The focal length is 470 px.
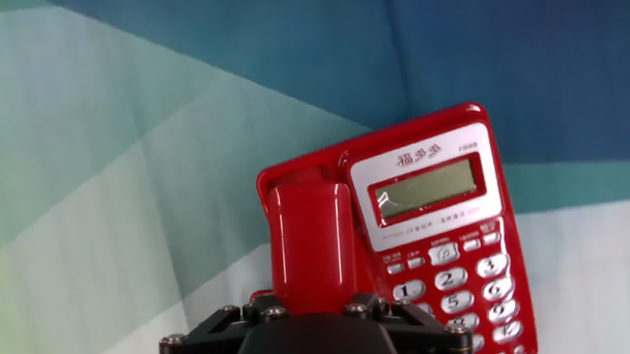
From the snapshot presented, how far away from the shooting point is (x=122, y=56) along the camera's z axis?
0.364 m

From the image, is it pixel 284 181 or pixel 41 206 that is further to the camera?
pixel 41 206

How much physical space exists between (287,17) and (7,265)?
29.6 centimetres

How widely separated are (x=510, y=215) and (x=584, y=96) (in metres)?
0.125

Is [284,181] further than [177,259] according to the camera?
No

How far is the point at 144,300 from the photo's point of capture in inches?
14.85

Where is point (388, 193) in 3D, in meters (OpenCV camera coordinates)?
(0.049, 0.011, 0.312)

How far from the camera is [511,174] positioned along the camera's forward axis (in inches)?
14.64

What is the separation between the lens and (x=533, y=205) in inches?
14.71

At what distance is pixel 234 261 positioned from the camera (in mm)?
375

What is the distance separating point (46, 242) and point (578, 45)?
447mm

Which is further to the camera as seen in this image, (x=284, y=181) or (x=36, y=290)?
(x=36, y=290)

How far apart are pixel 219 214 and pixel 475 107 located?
207mm

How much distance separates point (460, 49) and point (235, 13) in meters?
0.176

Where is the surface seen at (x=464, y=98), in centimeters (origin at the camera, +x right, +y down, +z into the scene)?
(11.8, -6.1, 36.8)

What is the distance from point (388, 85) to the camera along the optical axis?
0.367 m

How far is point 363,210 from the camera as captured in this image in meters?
0.315

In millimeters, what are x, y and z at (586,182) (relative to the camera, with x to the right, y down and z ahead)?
(217, 5, 373)

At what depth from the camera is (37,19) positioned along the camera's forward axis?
362 mm

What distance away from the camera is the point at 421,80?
1.204 ft

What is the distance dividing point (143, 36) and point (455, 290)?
30.0 centimetres
